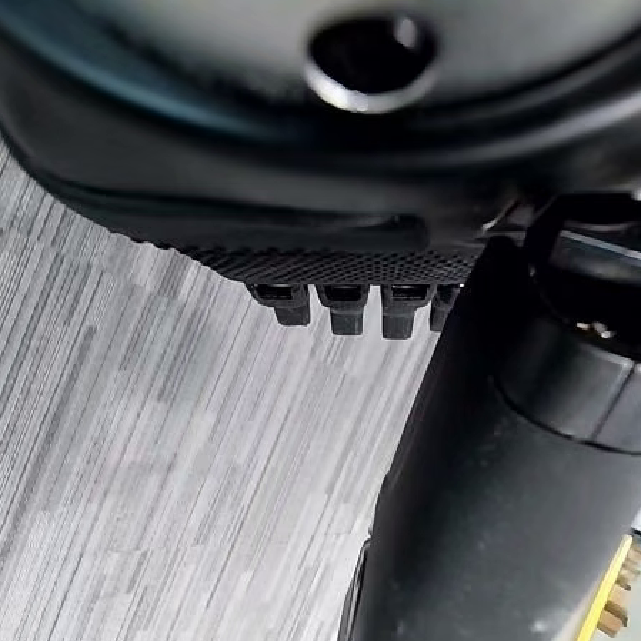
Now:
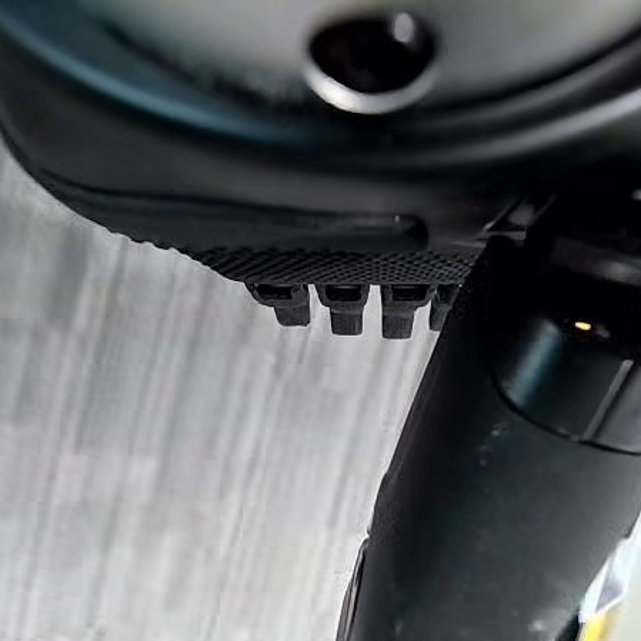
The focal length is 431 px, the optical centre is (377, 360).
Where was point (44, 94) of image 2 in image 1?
on the gripper
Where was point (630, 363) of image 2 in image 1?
on the gripper
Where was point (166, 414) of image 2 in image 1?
[230, 377]
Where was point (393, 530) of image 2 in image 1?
on the gripper
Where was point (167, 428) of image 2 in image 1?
[229, 389]
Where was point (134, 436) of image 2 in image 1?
[206, 391]
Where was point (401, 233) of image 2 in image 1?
on the gripper
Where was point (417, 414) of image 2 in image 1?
on the gripper
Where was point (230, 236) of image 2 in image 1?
on the gripper
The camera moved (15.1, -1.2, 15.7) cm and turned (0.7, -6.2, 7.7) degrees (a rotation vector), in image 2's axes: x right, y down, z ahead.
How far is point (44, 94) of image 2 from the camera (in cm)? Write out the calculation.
Match in image 1: it moves with the camera, so can't triangulate
Depth ≈ 4.3 cm
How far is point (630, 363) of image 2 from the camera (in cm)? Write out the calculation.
Match in image 1: it moves with the camera, so can't triangulate
Depth ≈ 5.3 cm
